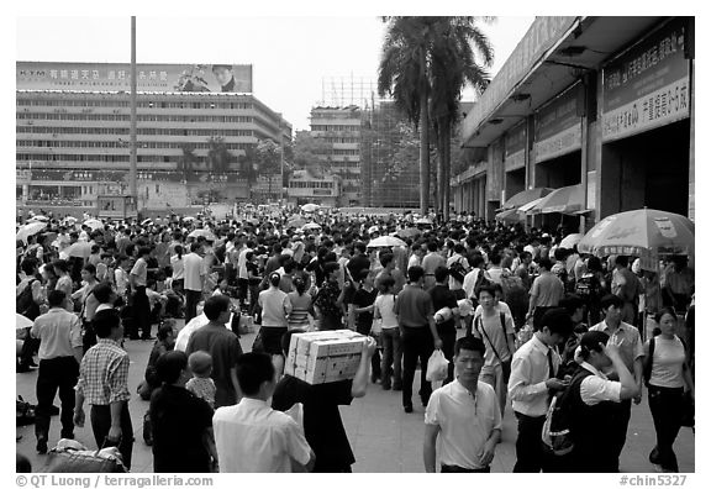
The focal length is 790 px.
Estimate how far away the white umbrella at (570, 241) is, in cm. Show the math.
Edges: (558, 247), (582, 235)
Real span ~ 42.0 cm
Span in pixels = sqrt((582 - 558)**2 + (247 - 235)**2) = 27 px
Distance from the camera = focal length * real span / span in pixels = 790 * 42.0 / 27 = 1228.9 cm
